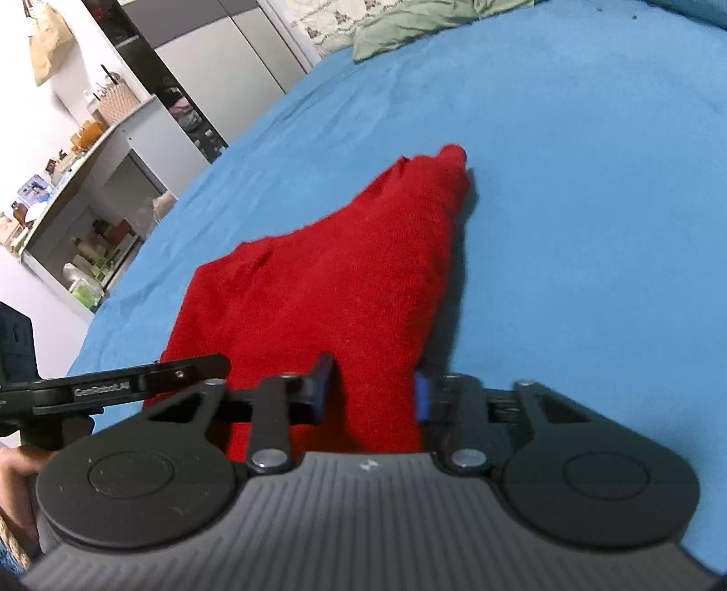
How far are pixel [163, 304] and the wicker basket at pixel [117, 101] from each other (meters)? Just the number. 0.90
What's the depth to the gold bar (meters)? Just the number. Gold bar not found.
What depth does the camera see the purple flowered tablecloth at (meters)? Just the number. Not in this picture.
